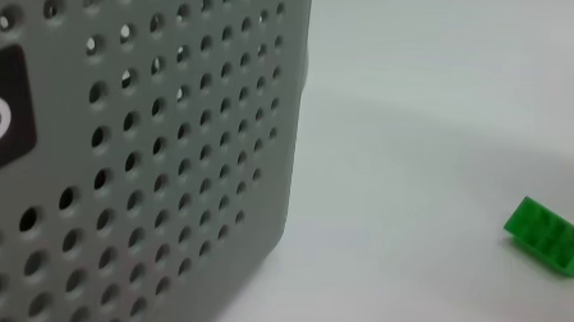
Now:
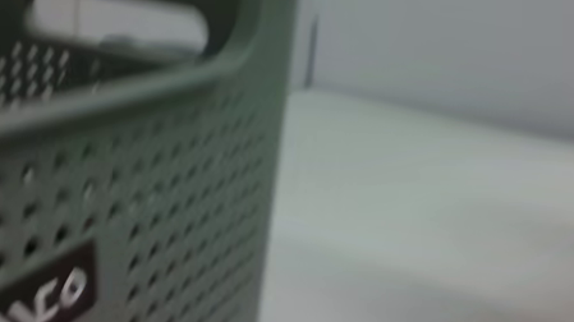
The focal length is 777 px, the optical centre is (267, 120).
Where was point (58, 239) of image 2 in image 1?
out of view
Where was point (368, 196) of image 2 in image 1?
[420, 57]
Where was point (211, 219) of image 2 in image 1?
[216, 44]
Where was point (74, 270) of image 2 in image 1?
out of view
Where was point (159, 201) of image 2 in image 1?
[129, 3]
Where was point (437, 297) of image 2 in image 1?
[507, 164]
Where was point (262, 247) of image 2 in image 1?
[291, 94]
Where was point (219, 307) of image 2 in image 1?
[233, 167]
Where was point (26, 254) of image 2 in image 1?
out of view
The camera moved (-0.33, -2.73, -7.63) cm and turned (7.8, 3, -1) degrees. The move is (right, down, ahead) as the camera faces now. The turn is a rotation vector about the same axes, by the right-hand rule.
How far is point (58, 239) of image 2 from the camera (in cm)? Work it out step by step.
In image 1: out of view, so can't triangulate
Estimated depth ≈ 20.1 cm
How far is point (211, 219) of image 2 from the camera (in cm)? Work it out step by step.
In image 1: (216, 44)
Lens distortion: small
With the camera's turn undone = (216, 44) rotated by (-7.8, -3, 1) degrees = (176, 149)
Disparity in y = 149 − 219 = -70 px
Pixels from centre = 149 − 120 = 29 px
Depth = (focal length × move down − pixels from centre × move ahead) ÷ disparity = (777 × (-2.73) − 29 × (-7.63)) ÷ (-70) = (-2121.21 − (-221.27)) ÷ (-70) = -1899.94 ÷ (-70) = 27.1 cm
